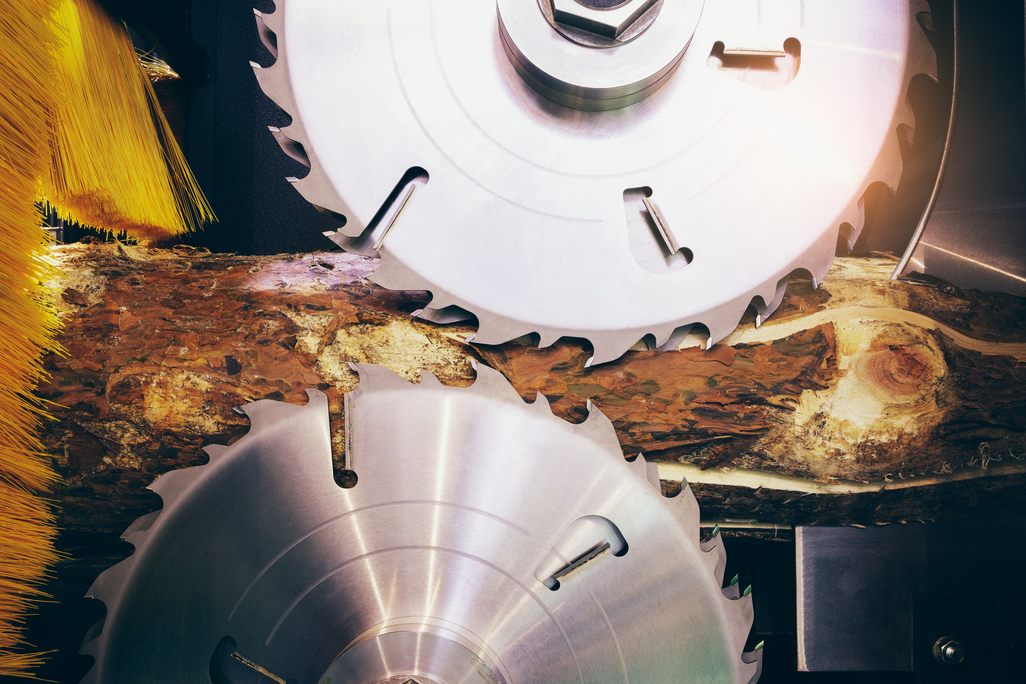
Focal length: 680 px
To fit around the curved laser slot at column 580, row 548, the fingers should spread 2.4 centimeters.
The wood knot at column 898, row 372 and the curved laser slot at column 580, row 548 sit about 20.7 centimeters from each other.
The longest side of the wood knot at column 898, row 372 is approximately 5.1 centimeters.
